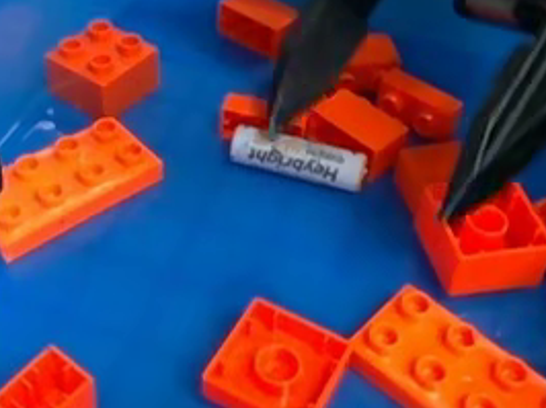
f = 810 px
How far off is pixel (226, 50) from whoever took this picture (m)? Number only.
0.332
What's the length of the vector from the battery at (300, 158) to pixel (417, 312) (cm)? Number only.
6.7
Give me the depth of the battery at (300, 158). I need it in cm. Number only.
27.3
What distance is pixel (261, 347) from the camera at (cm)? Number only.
22.6
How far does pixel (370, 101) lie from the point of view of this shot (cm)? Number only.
31.2
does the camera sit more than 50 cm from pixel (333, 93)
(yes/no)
no
